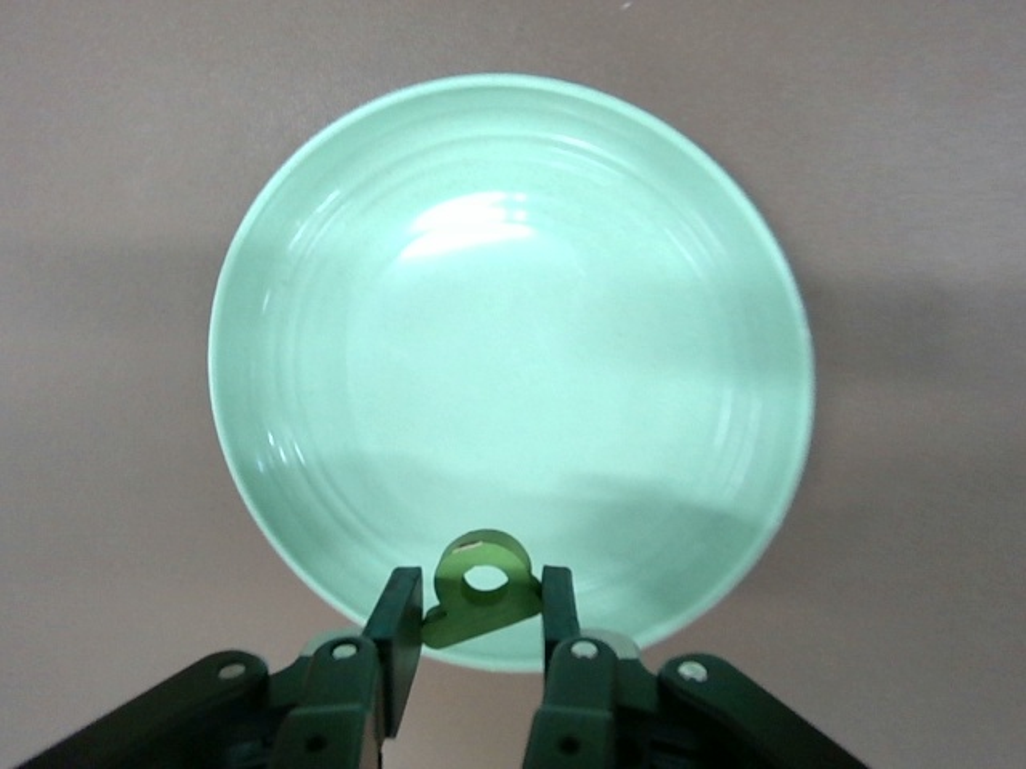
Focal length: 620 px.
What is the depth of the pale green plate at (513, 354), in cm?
20.0
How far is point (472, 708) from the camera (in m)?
0.27
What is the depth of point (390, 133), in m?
0.20
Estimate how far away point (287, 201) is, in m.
0.20
